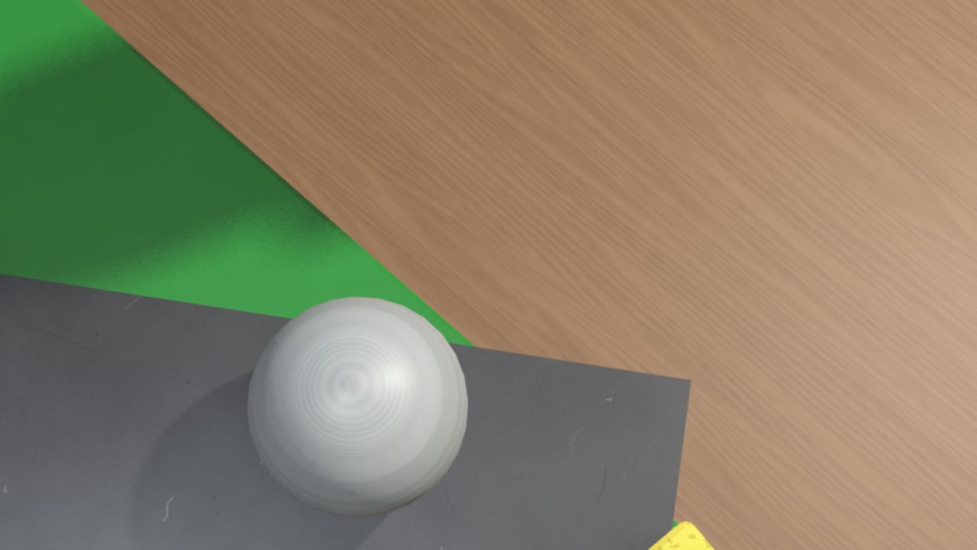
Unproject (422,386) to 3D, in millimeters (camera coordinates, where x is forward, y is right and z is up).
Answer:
(523, -19, -32)

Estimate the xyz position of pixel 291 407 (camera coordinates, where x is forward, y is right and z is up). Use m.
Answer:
(0.520, -0.057, -0.038)

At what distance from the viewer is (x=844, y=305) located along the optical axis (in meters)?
1.263

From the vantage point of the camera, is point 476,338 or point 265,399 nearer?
point 265,399

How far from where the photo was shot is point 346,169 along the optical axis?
128.6 cm

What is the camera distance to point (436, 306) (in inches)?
49.66

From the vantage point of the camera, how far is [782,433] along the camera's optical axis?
4.069 feet

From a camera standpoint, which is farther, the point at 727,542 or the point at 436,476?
the point at 727,542

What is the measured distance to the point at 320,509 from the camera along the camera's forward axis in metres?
0.539

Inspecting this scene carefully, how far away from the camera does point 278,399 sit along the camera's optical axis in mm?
523

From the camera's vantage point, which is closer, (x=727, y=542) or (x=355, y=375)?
(x=355, y=375)

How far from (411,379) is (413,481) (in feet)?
0.103

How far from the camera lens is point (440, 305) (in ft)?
4.139

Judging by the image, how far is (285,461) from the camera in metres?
0.525

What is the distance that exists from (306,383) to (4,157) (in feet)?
0.509

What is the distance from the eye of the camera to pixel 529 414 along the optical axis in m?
0.582

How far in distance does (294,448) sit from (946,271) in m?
0.840

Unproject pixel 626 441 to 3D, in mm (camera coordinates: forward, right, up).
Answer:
(580, 44, -53)

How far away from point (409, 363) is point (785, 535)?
2.459 feet

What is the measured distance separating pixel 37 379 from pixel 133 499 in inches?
2.00
